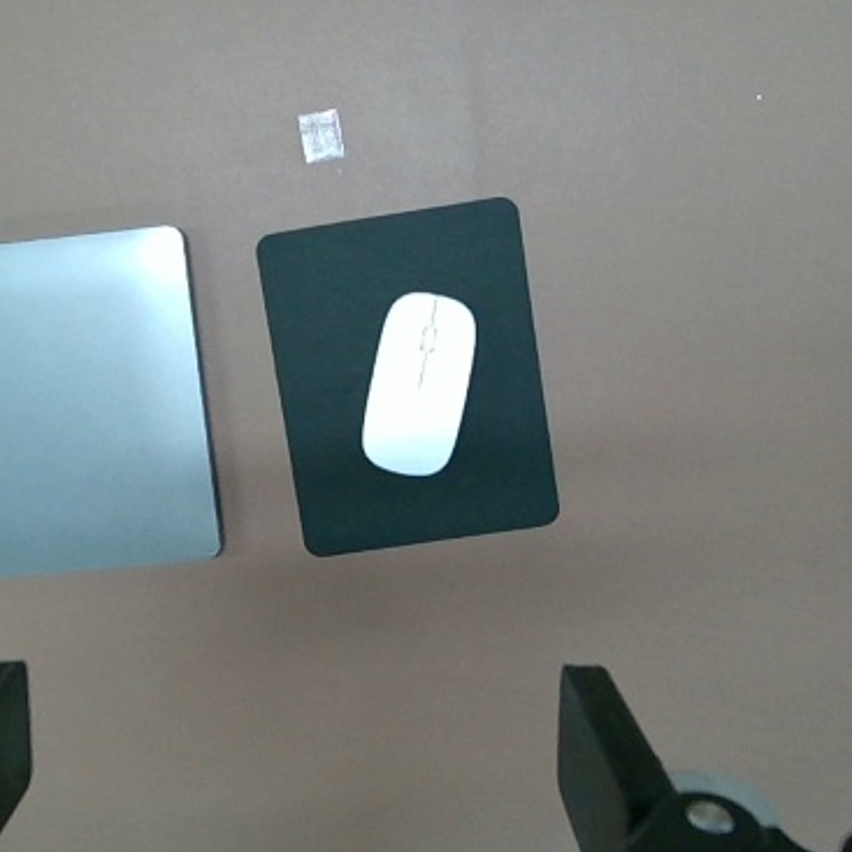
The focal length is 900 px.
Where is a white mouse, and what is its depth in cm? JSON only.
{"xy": [426, 349], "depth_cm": 56.4}
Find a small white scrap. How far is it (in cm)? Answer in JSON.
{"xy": [323, 145], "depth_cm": 55.6}
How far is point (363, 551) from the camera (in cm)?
58.0
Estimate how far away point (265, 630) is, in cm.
58.8
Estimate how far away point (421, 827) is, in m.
0.597
